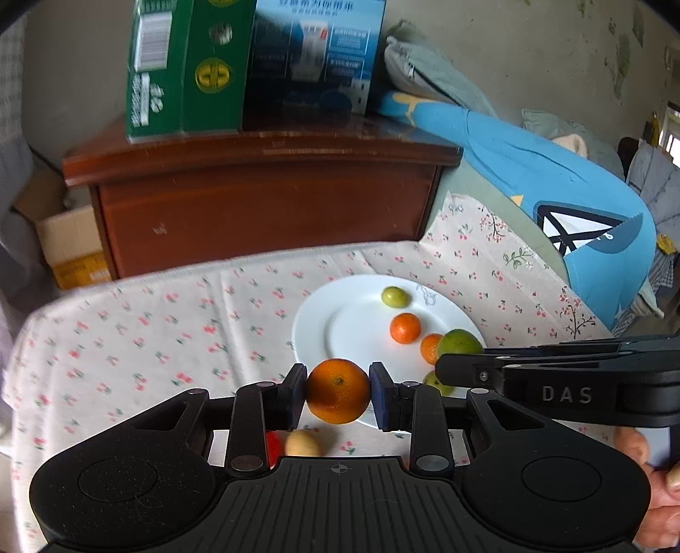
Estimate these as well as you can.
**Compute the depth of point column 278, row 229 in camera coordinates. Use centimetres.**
Somewhere near 37.7 centimetres.

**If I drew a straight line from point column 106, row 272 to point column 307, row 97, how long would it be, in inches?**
I'd say 17.8 inches.

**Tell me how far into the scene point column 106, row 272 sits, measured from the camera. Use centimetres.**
40.8 centimetres or so.

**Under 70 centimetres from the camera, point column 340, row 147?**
yes

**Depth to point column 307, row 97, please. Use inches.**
Roughly 19.1 inches from the viewpoint.

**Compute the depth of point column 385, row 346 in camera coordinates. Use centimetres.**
Roughly 31.5 centimetres.

